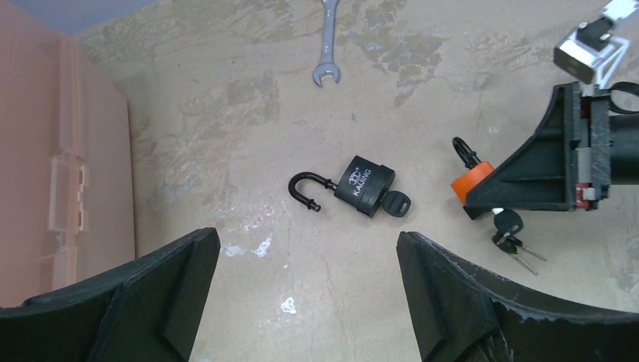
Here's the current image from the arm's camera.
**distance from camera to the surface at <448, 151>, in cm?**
37.1 centimeters.

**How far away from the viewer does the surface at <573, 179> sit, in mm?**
248 millimeters.

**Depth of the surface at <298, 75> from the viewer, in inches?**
17.2 inches.

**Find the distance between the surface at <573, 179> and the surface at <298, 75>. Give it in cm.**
32.9 centimeters.

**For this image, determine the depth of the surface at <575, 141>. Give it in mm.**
245 millimeters.

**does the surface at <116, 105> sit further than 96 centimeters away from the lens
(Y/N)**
N.

